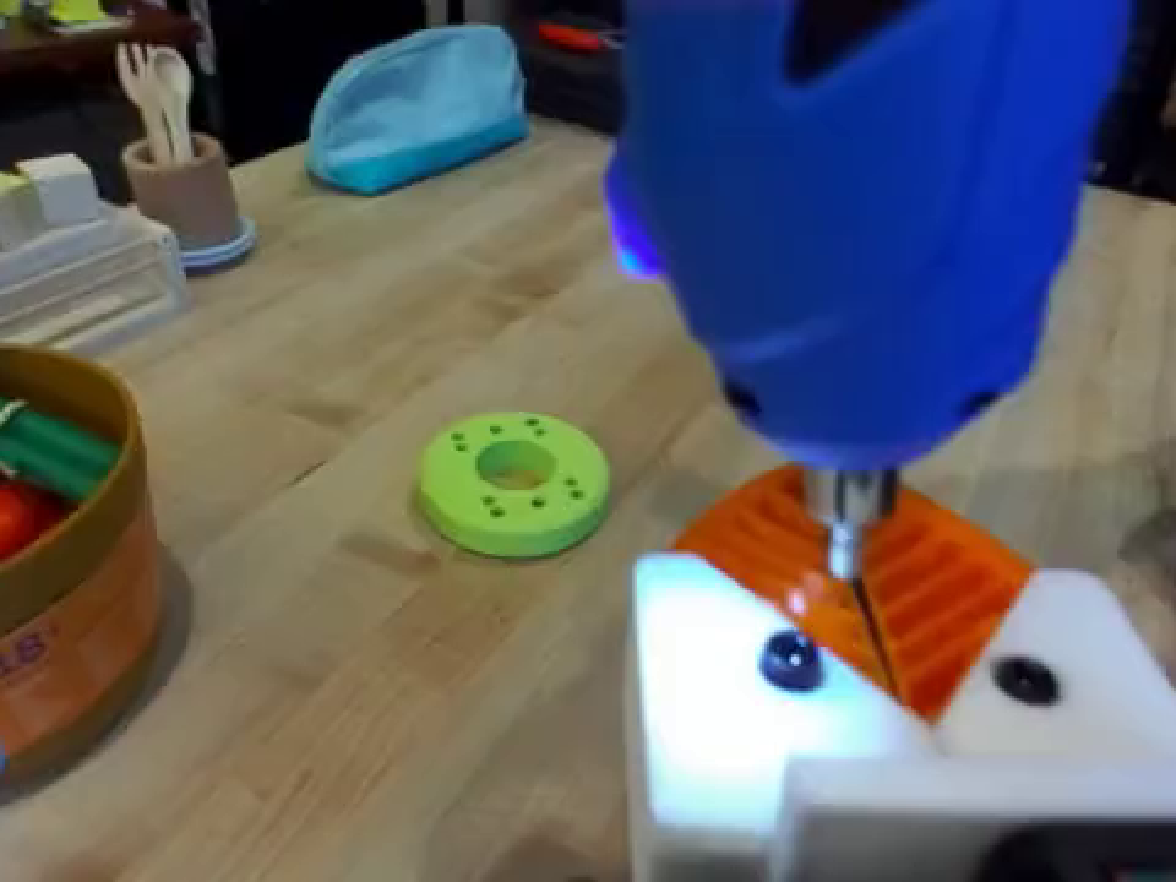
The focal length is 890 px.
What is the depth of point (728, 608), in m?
0.135
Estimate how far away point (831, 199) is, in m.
0.075
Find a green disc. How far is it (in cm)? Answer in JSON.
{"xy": [513, 478], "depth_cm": 43.1}
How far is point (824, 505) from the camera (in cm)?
14.3
